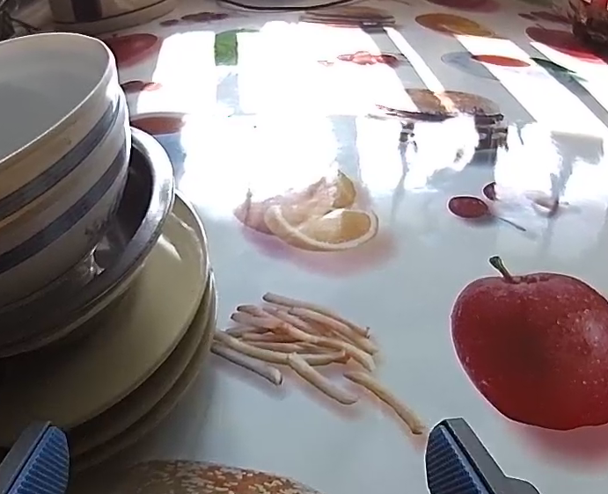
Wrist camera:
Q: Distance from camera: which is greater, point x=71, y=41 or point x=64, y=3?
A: Point x=64, y=3.
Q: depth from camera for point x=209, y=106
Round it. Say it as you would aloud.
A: Fourteen inches.
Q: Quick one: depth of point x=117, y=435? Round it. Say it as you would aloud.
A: Six inches.
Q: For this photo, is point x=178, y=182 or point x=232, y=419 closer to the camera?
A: Point x=232, y=419.
